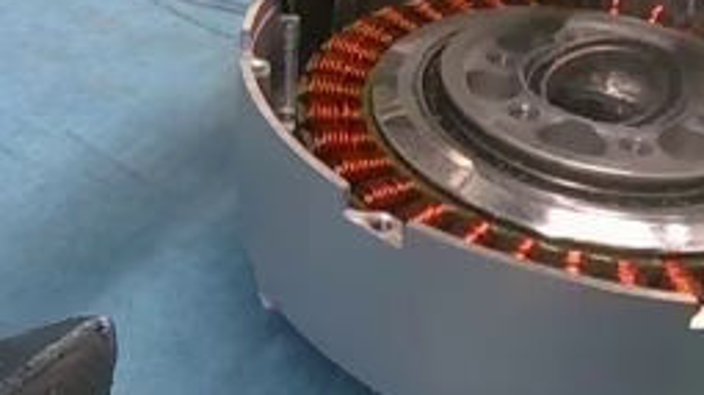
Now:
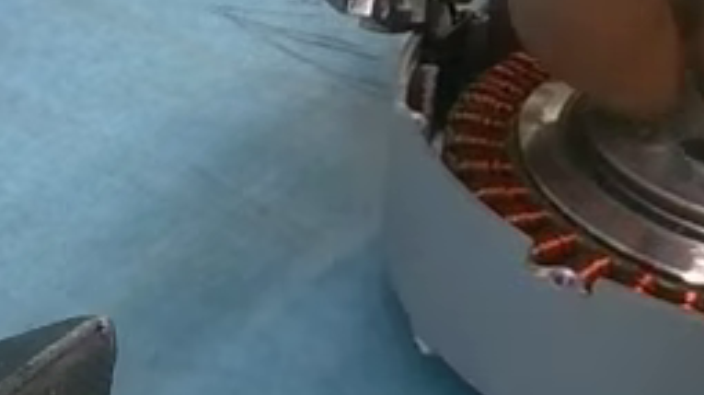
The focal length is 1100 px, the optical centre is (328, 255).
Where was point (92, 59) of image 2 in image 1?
out of view
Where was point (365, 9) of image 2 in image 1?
out of view
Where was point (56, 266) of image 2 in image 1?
out of view
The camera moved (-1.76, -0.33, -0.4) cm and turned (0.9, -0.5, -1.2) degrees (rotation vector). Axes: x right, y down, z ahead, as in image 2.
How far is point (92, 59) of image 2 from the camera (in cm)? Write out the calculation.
Match in image 1: out of view, so can't triangulate
Estimated depth ~ 20.0 cm
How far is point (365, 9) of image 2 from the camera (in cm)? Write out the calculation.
Match in image 1: out of view, so can't triangulate
Estimated depth ~ 13.3 cm
